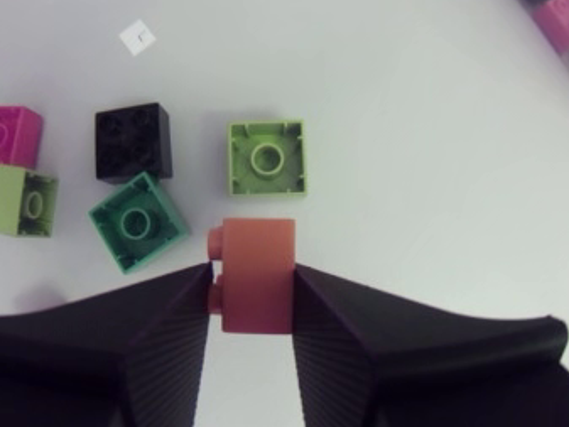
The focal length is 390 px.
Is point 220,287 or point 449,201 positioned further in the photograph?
point 449,201

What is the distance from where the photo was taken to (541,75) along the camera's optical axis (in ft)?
0.604

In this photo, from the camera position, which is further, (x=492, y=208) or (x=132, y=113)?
(x=492, y=208)

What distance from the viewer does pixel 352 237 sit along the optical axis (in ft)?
0.572

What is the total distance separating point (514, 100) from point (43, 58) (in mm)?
271

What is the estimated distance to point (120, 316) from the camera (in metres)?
0.056

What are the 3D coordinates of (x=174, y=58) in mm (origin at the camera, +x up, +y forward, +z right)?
(78, 178, -55)

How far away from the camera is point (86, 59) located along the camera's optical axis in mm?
177

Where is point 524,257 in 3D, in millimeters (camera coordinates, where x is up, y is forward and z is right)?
(-27, 176, 128)

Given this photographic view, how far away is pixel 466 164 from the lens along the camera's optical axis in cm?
17.8

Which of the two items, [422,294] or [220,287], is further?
[422,294]

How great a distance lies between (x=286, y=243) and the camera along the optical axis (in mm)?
102

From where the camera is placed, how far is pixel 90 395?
3.9cm

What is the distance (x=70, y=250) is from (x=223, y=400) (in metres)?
0.105

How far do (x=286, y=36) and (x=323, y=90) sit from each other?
35mm

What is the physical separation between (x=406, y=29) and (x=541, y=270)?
0.151m

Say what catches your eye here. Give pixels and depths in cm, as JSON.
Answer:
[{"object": "dark green brick", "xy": [139, 218], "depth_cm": 16.0}]

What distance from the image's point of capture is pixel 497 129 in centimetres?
18.0
